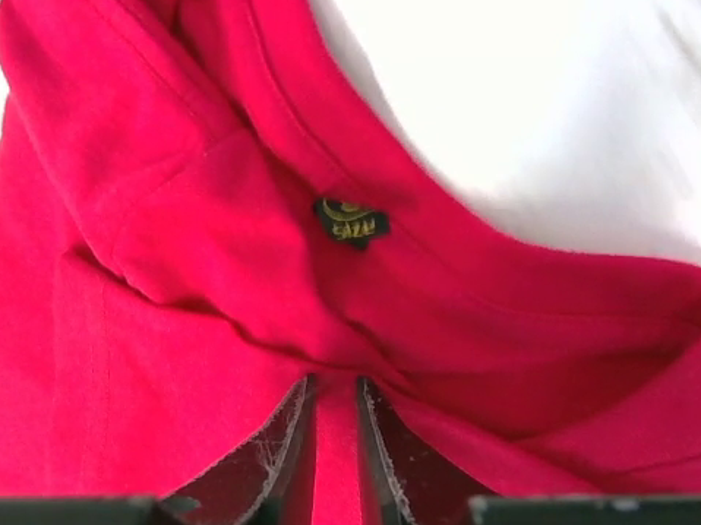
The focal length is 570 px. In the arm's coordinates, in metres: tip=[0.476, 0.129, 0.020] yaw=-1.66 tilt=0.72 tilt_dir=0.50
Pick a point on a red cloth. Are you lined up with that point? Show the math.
Red cloth: pixel (158, 285)
Spot straight below the gripper: (335, 395)
Offset right in the image ≈ -0.051 m
Offset up in the image ≈ 0.026 m
Image right, in the arm's axes = (cos(yaw), sin(yaw)) = (cos(-1.66), sin(-1.66)) = (-0.089, -0.996)
Image up, in the arm's axes = (-sin(yaw), cos(yaw)) = (0.996, -0.089)
Move = offset right * image right + offset up * image up = -0.051 * (-0.089, -0.996) + 0.026 * (0.996, -0.089) = (0.030, 0.048) m
Target = tip + move = (0.476, 0.129) + (0.030, 0.048) = (0.506, 0.177) m
Length of the move = sqrt(0.030^2 + 0.048^2) = 0.057 m
Lined up (within 0.02 m)? 0.057 >= 0.02, so no
